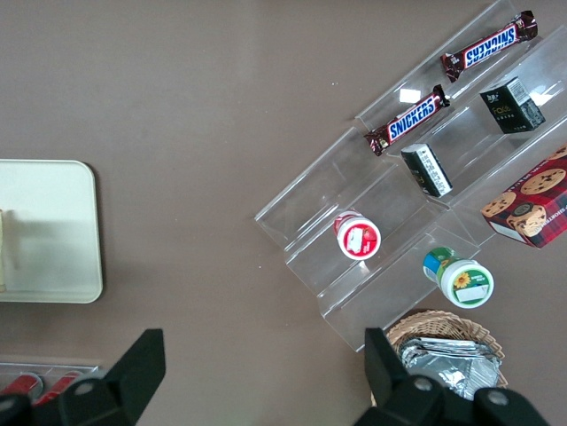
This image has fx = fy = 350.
- Which sits further from the lens, pixel x=489, y=215 or pixel x=143, y=69? Reply in plain English.
- Pixel x=143, y=69 is further.
- the depth at pixel x=225, y=253? Reply in plain English.
- The depth is 24.9 inches.
- Distance of pixel x=431, y=199 relative to pixel x=92, y=164? Reply in plain English.
- I get 22.2 inches.
- In this picture, how far from the camera is pixel x=92, y=164? Reply in plain English.
- 24.0 inches, roughly.
